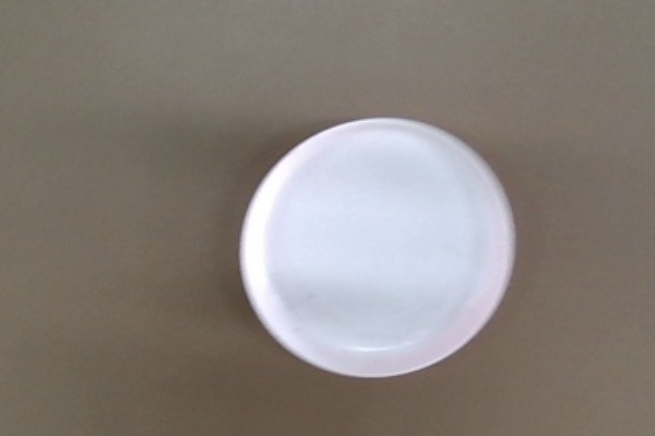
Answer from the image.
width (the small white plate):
18.6cm
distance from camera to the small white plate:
47.1cm
